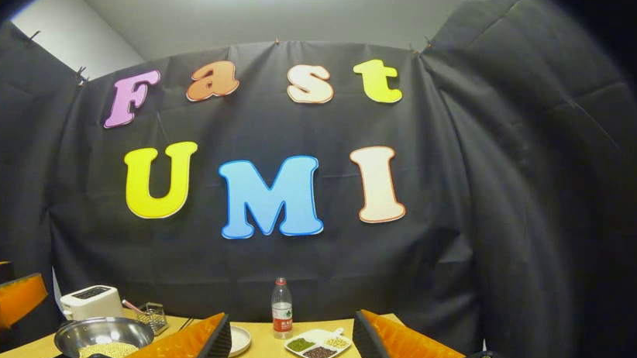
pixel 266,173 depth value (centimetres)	85
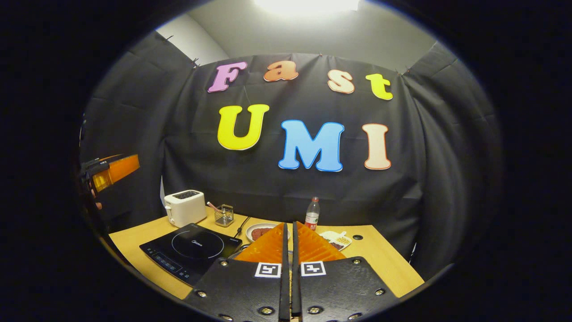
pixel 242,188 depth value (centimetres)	80
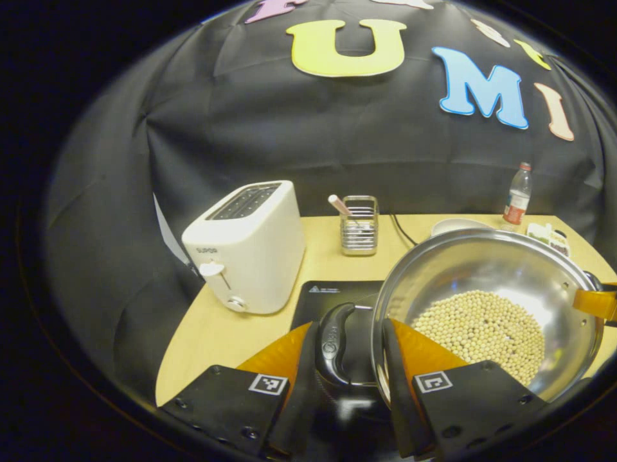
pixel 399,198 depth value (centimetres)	54
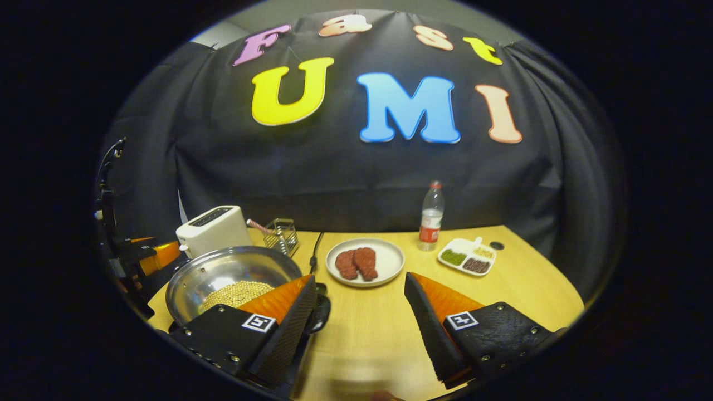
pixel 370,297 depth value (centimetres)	34
